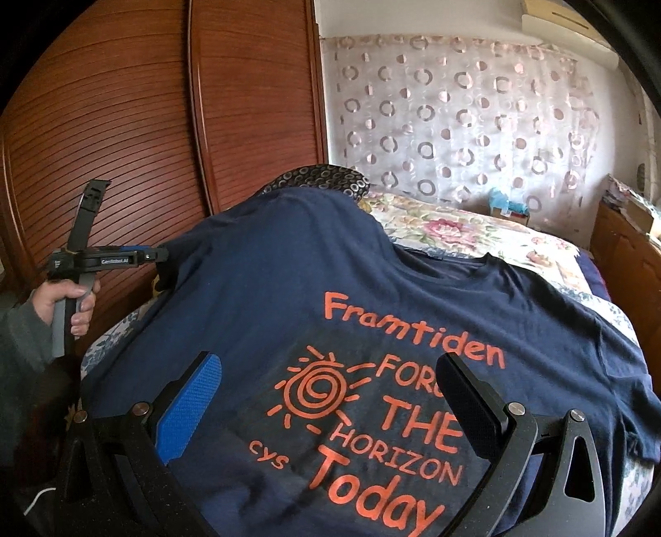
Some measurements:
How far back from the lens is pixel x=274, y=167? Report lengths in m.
1.012m
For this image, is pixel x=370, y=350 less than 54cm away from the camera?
Yes
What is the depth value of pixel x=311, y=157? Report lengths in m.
1.204m
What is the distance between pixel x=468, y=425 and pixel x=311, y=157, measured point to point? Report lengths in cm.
133.4cm
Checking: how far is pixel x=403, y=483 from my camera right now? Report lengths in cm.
13.3cm
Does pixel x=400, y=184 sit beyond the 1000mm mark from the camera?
Yes
